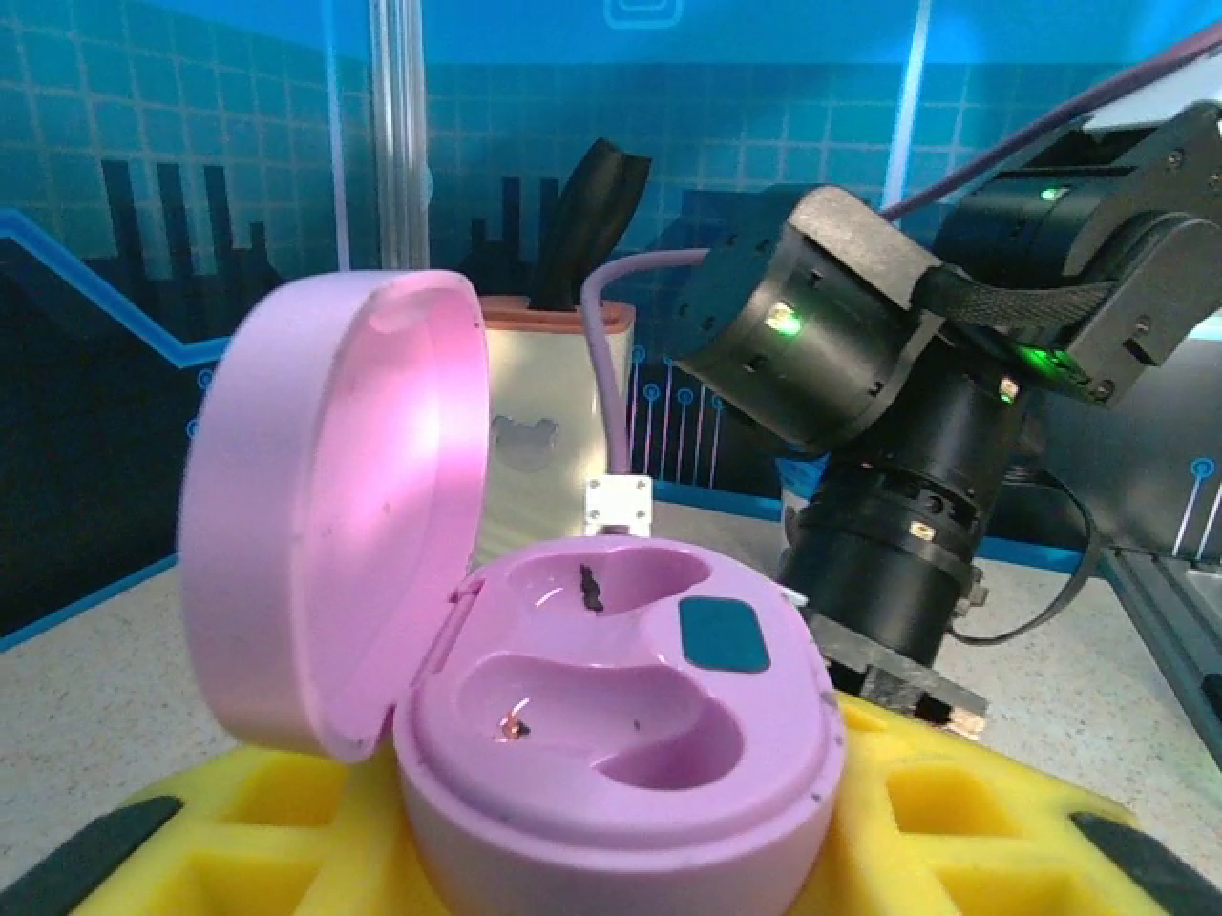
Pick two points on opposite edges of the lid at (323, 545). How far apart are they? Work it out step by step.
Actual size: about 3.7 cm
Endpoints: (290, 749), (369, 272)
Size in pixels = sqrt((369 - 290)^2 + (749 - 272)^2) = 483 px
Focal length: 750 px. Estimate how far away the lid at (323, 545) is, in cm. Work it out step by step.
Distance from the camera = focal length * actual size / size in pixels = 750 * 3.7 / 483 = 5.7 cm
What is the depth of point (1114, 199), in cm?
20.8
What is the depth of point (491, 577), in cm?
8.3
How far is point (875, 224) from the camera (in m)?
0.213
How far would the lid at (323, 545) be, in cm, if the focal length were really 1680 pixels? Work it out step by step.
Distance from the camera = focal length * actual size / size in pixels = 1680 * 3.7 / 483 = 12.9 cm
